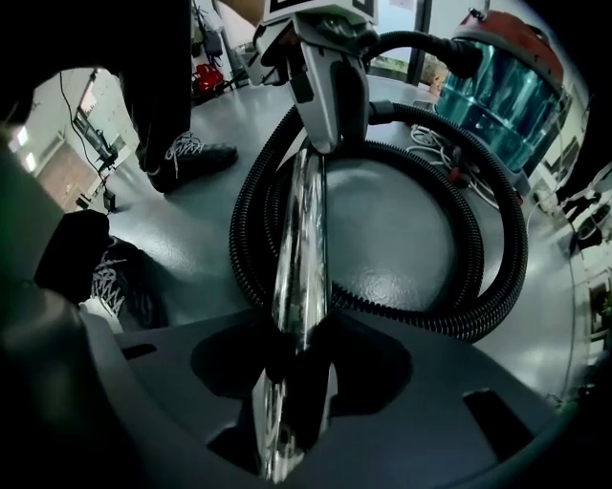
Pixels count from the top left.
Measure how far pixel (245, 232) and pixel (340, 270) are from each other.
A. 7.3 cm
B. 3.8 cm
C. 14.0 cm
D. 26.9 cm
C. 14.0 cm
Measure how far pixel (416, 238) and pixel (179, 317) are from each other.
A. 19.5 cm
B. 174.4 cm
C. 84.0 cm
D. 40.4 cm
D. 40.4 cm
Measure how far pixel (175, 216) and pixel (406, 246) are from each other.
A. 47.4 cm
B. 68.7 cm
A. 47.4 cm
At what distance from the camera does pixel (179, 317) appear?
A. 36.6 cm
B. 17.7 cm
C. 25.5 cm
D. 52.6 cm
B. 17.7 cm
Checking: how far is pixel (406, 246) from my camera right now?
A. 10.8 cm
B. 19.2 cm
B. 19.2 cm
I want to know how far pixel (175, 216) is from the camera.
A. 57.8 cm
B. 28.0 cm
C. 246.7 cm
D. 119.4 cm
B. 28.0 cm
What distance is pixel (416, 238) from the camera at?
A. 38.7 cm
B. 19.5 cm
B. 19.5 cm
